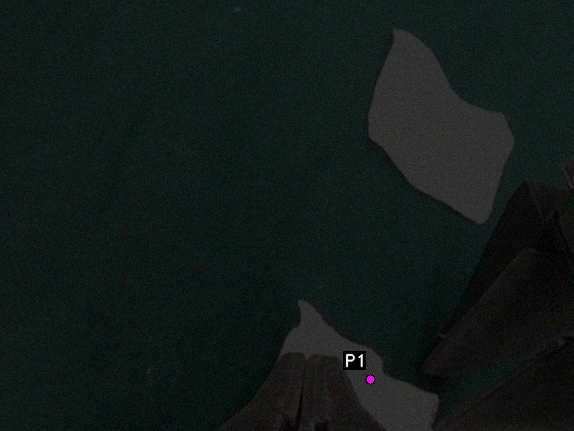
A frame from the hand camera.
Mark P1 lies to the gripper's right.
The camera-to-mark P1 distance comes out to 20 cm.
